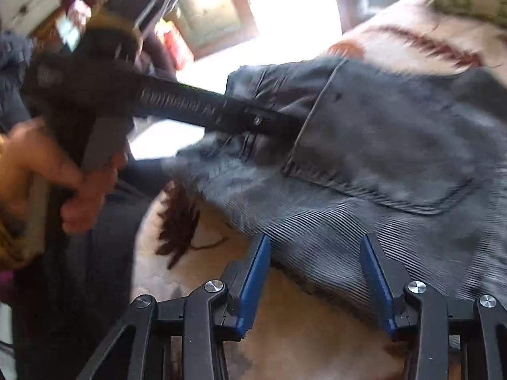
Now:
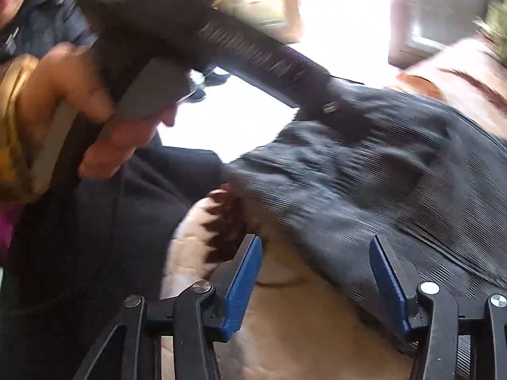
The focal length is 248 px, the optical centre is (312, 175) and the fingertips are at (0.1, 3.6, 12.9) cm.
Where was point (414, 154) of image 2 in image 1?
[299, 104]
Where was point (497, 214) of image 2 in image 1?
[400, 143]
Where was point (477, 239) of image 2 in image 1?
[374, 170]
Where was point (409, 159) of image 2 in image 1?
[295, 109]
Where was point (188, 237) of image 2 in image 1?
[149, 227]
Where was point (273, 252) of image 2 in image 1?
[203, 222]
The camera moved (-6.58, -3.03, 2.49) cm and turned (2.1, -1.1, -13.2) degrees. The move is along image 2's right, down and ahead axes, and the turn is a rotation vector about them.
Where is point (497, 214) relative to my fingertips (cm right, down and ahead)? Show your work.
Match in image 1: (400, 143)
Lens distortion: too large to triangulate
Depth by eye ≈ 14.1 cm
Right of the camera ≈ 13.5 cm
Down from the camera ≈ 2.8 cm
From the fingertips = (right, down, depth) − fingertips = (13.5, 2.8, 14.1) − (0.1, 3.6, 12.9) = (13.4, -0.8, 1.2) cm
Between the fingers? no
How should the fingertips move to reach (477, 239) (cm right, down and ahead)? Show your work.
Match in image 1: (374, 170)
Lens distortion: too large to triangulate
Depth by eye ≈ 13.2 cm
Right of the camera ≈ 10.9 cm
Down from the camera ≈ 4.2 cm
From the fingertips = (right, down, depth) − fingertips = (10.9, 4.2, 13.2) − (0.1, 3.6, 12.9) = (10.8, 0.6, 0.3) cm
Between the fingers? no
